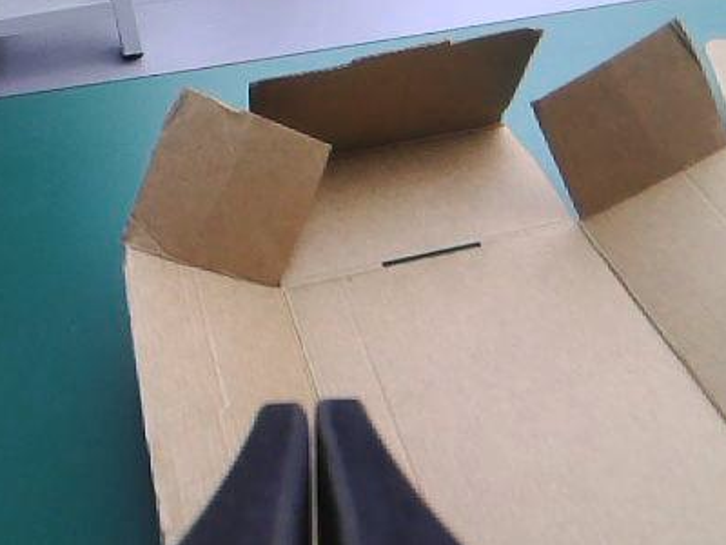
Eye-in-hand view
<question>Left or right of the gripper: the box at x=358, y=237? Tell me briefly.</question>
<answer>Right.</answer>
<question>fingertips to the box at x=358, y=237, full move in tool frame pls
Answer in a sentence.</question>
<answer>Move the gripper 0.036 m to the right, 0.119 m down and 0.390 m forward.</answer>
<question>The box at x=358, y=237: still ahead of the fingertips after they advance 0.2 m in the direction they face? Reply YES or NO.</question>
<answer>YES</answer>
